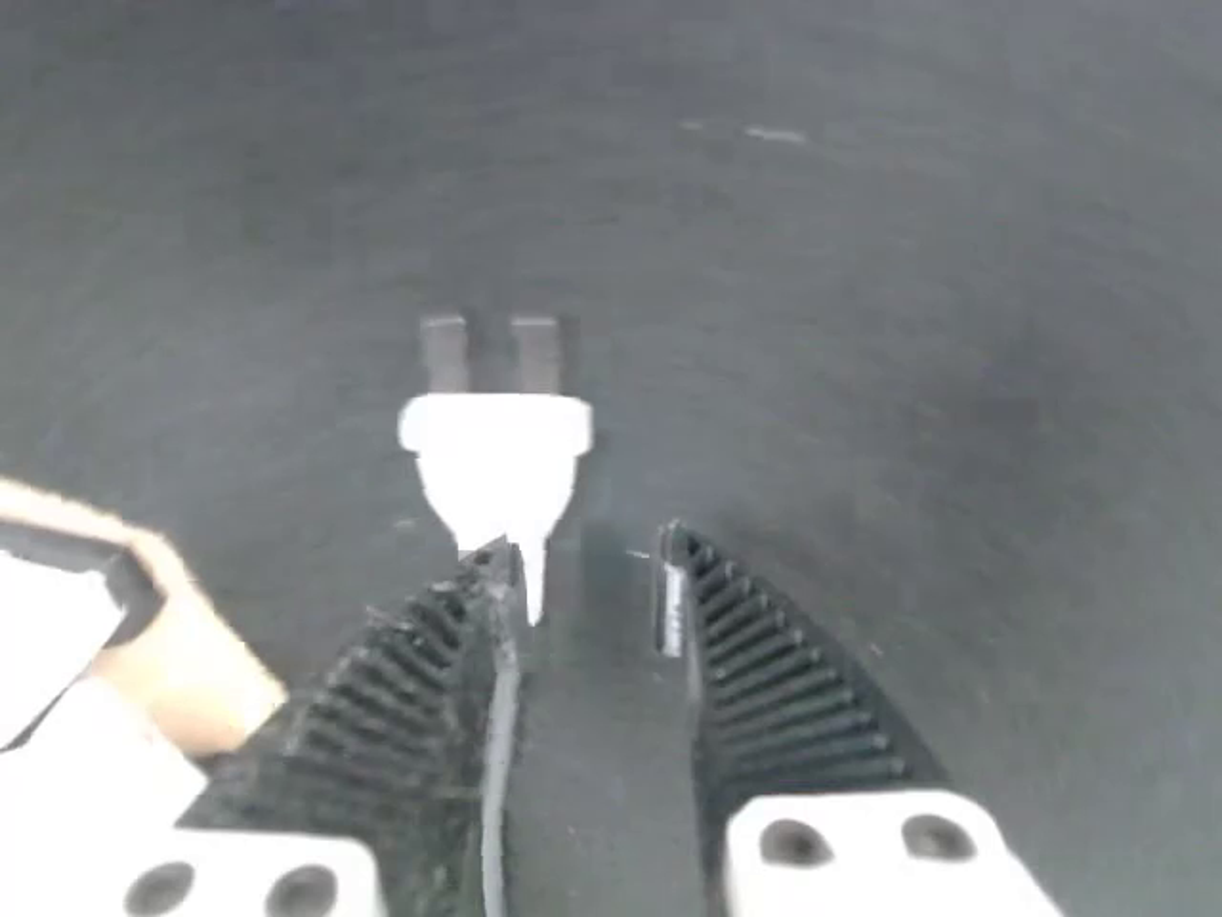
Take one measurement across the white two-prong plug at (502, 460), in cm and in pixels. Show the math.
True size: about 2.8 cm
Edges: (399, 436), (574, 478)
Size in the image = sqrt((574 - 399)^2 + (478 - 436)^2) = 180 px
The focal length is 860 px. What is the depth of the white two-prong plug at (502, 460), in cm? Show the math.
Depth = focal length * true size / size in the image = 860 * 2.8 / 180 = 13.4 cm
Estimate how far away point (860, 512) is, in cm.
14.5
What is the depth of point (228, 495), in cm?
14.2
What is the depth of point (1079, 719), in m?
0.165
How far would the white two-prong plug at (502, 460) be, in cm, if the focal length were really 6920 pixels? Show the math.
Depth = focal length * true size / size in the image = 6920 * 2.8 / 180 = 107.6 cm
